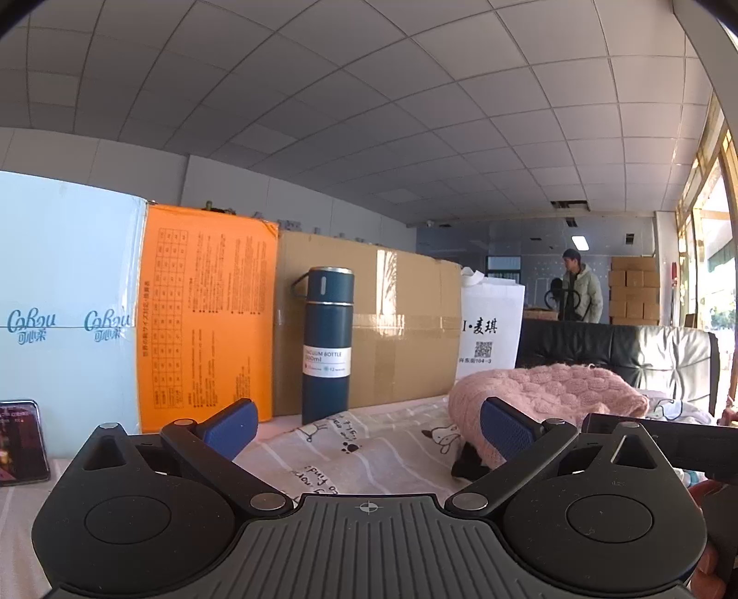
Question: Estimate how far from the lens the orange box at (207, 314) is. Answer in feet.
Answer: ~1.3 ft

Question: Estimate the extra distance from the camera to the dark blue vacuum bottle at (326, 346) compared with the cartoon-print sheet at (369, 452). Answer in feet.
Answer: ~0.4 ft

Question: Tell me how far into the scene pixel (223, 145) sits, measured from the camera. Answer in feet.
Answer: ~10.5 ft

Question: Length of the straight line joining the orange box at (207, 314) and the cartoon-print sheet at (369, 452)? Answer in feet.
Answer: ~0.9 ft

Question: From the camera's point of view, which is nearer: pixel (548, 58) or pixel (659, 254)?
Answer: pixel (548, 58)

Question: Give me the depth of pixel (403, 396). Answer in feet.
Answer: ~2.1 ft

